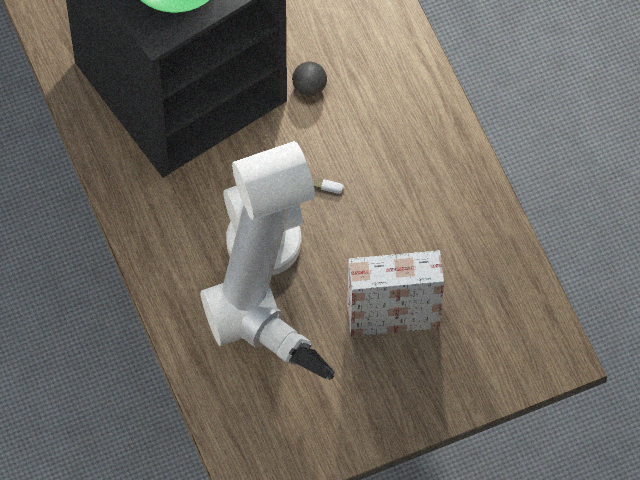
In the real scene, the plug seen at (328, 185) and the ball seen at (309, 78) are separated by 0.21 m, point to point.
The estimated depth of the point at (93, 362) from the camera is 6.38 m.
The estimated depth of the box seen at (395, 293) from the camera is 5.36 m.
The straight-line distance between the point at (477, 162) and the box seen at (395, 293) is 0.43 m.
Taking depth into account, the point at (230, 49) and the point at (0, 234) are 1.26 m apart.
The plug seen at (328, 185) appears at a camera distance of 5.63 m.
